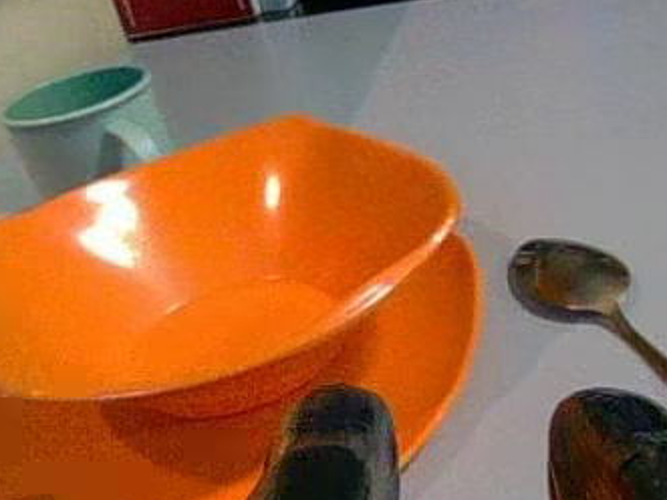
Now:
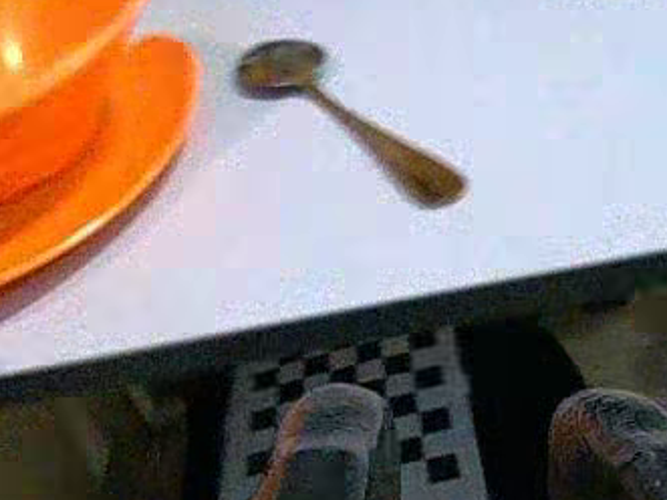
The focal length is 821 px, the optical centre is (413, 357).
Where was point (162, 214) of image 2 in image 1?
[438, 475]
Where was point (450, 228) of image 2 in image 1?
out of view
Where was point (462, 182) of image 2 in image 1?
out of view
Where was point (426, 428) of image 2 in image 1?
out of view
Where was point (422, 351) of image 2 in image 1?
out of view
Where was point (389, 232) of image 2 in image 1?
out of view
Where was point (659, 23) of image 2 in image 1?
out of view
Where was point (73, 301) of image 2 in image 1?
out of view
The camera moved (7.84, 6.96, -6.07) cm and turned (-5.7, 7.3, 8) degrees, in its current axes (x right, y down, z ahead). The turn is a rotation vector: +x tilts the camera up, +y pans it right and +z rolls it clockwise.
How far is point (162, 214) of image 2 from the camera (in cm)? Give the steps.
Same point in image 1: (438, 475)
Lens distortion: small
Corrected for the turn = (438, 475) rotated by (5.7, -7.3, -8) degrees = (344, 396)
Shift in x = 344 - 162 = 182 px
Pixels from centre = 344 - 413 = -69 px
Depth = (focal length * move right - pixels from centre * move ahead) / shift = (821 * 7.84 - (-69) * (-6.07)) / 182 = (6436.64 - 418.83) / 182 = 6017.81 / 182 = 33.1 cm
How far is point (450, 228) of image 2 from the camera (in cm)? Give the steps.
Same point in image 1: out of view, so can't triangulate
Depth: about 28.6 cm
